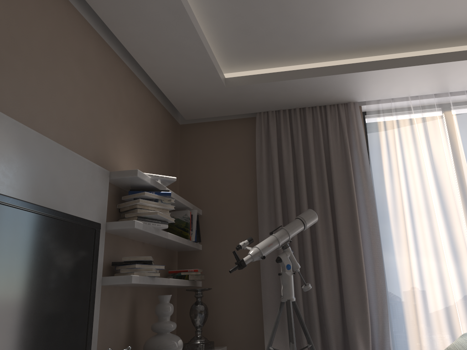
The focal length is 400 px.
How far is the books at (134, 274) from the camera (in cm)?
258.6
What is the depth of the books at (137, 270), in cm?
260.9
